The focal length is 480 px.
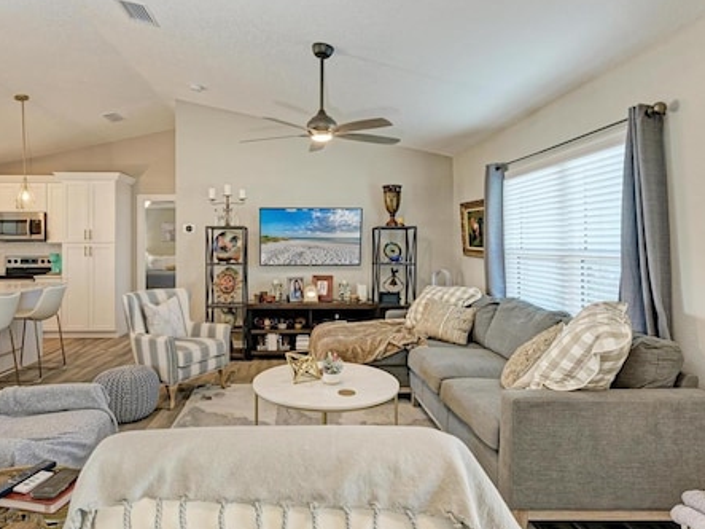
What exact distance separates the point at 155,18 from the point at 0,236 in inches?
190

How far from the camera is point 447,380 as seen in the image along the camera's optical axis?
3.25 meters

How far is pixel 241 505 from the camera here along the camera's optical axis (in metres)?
1.02

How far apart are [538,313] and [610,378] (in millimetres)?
1169

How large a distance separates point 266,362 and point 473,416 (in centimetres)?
321

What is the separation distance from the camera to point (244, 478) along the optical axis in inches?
40.1

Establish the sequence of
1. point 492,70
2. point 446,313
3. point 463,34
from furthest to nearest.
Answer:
point 446,313 > point 492,70 > point 463,34

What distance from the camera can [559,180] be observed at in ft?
12.9

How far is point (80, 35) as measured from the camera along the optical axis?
3.71m

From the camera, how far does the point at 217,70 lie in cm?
431

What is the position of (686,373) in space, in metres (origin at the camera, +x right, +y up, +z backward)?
(1.66, -0.54, -2.66)

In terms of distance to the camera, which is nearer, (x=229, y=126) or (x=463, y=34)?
(x=463, y=34)

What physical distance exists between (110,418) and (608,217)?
3.26m

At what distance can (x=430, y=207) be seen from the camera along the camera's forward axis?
20.2 ft

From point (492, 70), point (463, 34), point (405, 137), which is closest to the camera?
point (463, 34)

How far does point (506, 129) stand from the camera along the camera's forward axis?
15.3 feet

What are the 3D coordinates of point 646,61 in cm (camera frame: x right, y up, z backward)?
(164, 115, -286)

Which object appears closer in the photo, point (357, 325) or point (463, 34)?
point (463, 34)

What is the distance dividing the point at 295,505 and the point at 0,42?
14.3ft

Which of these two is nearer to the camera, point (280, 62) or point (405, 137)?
point (280, 62)

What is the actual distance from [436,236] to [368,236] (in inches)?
34.2

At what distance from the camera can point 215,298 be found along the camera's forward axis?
18.8 feet

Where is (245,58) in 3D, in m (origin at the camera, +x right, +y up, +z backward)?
(-0.89, 1.71, -3.84)
